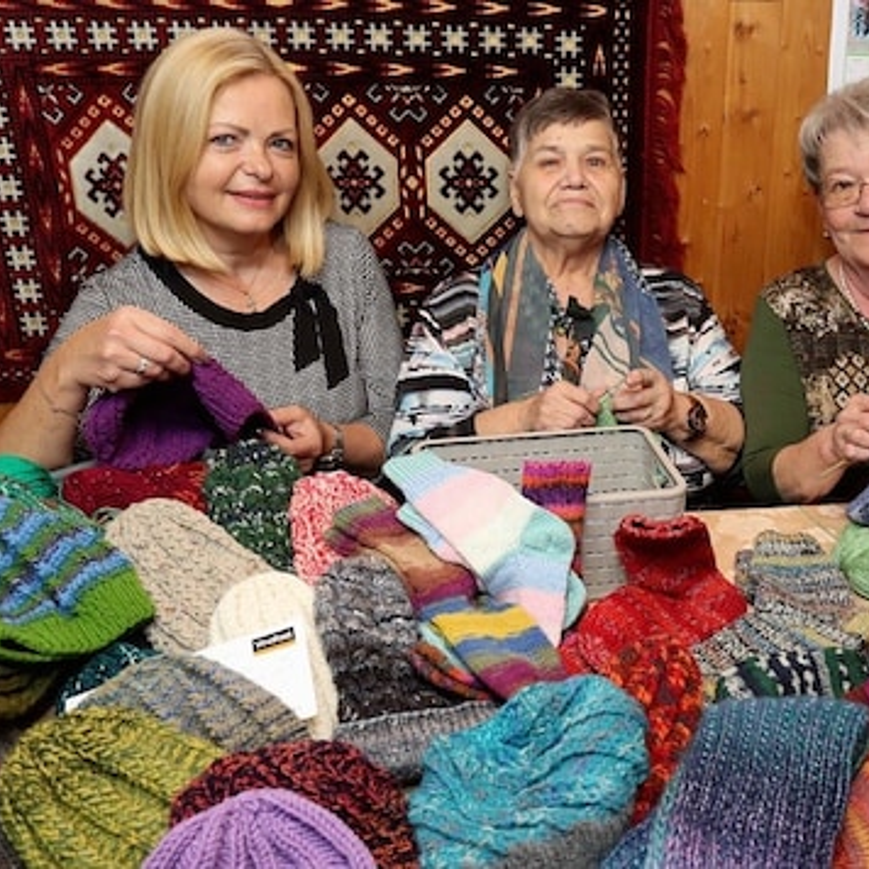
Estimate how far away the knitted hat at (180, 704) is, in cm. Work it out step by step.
Edges: (110, 679), (307, 734)
True size ≈ 18.2 cm
Size in pixels = √((307 - 110)² + (734 - 679)²) = 205 px
Focal length ≈ 960 px
Depth = focal length · true size / size in pixels = 960 · 18.2 / 205 = 85.2 cm
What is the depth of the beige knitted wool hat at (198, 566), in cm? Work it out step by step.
Edges: (104, 523), (212, 615)
True size ≈ 15.0 cm
Size in pixels = √((212 - 104)² + (615 - 523)²) = 142 px
Depth = focal length · true size / size in pixels = 960 · 15.0 / 142 = 101.4 cm
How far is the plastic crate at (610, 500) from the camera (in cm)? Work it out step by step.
Edges: (424, 441), (610, 593)
True size ≈ 30.1 cm
Size in pixels = √((610 - 424)² + (593 - 441)²) = 240 px
Depth = focal length · true size / size in pixels = 960 · 30.1 / 240 = 120.4 cm
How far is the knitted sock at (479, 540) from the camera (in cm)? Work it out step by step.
Edges: (390, 459), (584, 606)
True size ≈ 26.3 cm
Size in pixels = √((584 - 390)² + (606 - 459)²) = 243 px
Depth = focal length · true size / size in pixels = 960 · 26.3 / 243 = 103.9 cm
